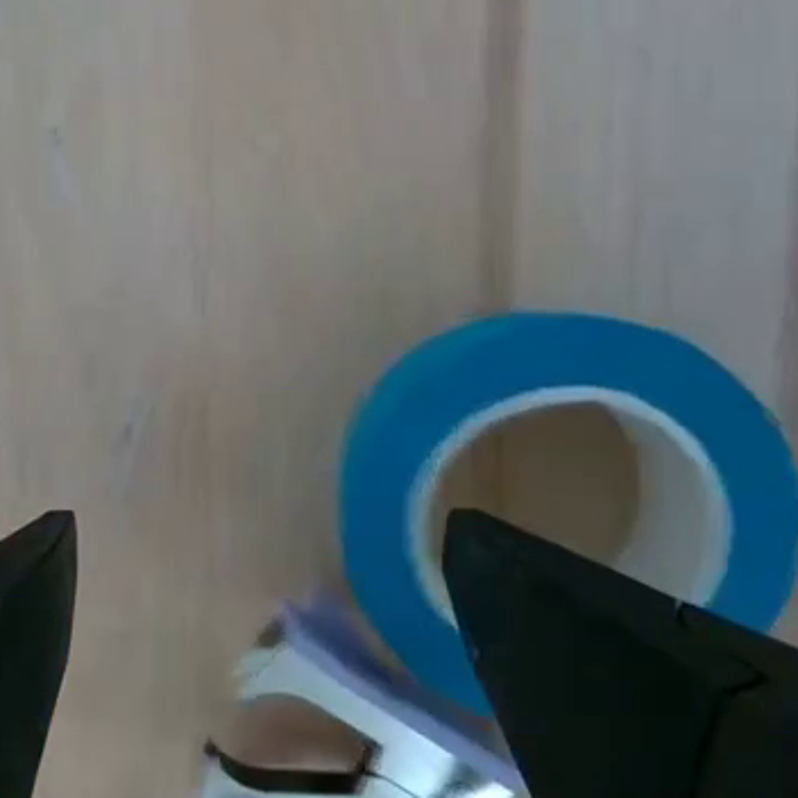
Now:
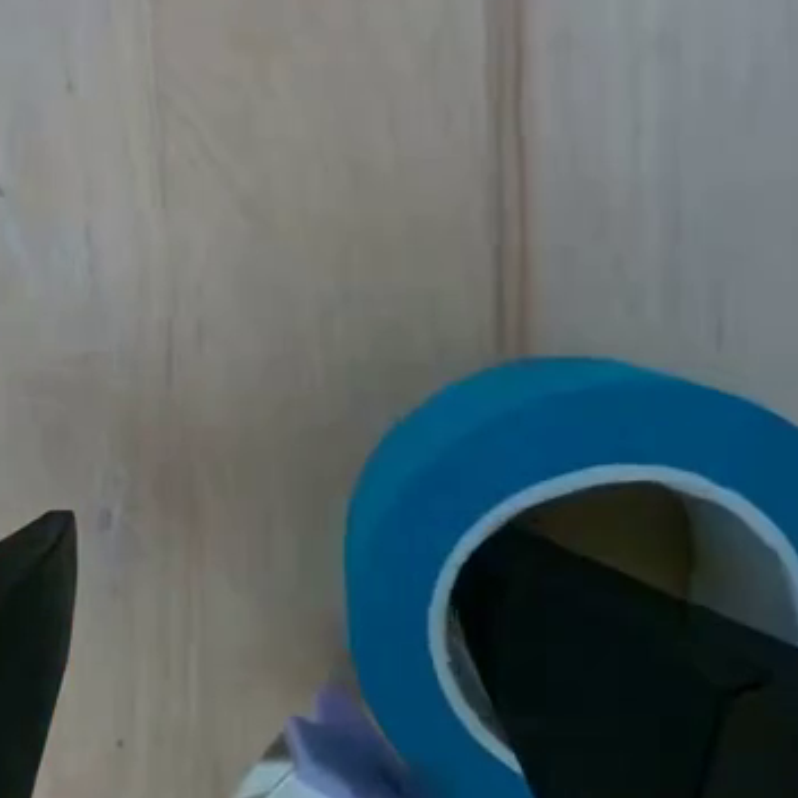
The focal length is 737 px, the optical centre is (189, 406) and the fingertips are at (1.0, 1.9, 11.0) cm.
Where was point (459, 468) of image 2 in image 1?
[439, 383]
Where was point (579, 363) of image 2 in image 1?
[547, 315]
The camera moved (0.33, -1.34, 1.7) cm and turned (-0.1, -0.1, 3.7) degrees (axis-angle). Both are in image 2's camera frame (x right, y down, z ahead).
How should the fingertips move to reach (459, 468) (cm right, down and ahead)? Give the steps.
In image 1: (439, 383)
Lens distortion: small
With the camera's turn undone = (439, 383) rotated by (0.1, 0.1, -3.7) degrees = (438, 366)
Disparity in y = 366 - 468 = -102 px
Pixels from centre = 366 - 406 = -40 px
Depth = (focal length * move down - pixels from centre * move ahead) / disparity = (737 * (-1.34) - (-40) * 1.7) / (-102) = (-987.58 - (-68)) / (-102) = -919.58 / (-102) = 9.0 cm
Right of the camera = (x - centre x) * depth / focal length = (459 - 189) * 9.0 / 737 = 3.3 cm
Down from the camera = (y - centre y) * depth / focal length = (468 - 406) * 9.0 / 737 = 0.8 cm
Offset = (right, down, depth) - fingertips = (3.3, 0.8, 9.0) - (1.0, 1.9, 11.0) = (2.3, -1.1, -2.0) cm
Between the fingers? maybe
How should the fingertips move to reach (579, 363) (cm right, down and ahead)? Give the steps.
In image 1: (547, 315)
Lens distortion: small
With the camera's turn undone = (547, 315) rotated by (0.1, 0.1, -3.7) degrees = (542, 291)
Disparity in y = 291 - 363 = -72 px
Pixels from centre = 291 - 406 = -115 px
Depth = (focal length * move down - pixels from centre * move ahead) / disparity = (737 * (-1.34) - (-115) * 1.7) / (-72) = (-987.58 - (-195.5)) / (-72) = -792.08 / (-72) = 11.0 cm
Right of the camera = (x - centre x) * depth / focal length = (579 - 189) * 11.0 / 737 = 5.8 cm
Down from the camera = (y - centre y) * depth / focal length = (363 - 406) * 11.0 / 737 = -0.6 cm
Offset = (right, down, depth) - fingertips = (5.8, -0.6, 11.0) - (1.0, 1.9, 11.0) = (4.8, -2.5, 0.0) cm
Between the fingers? no
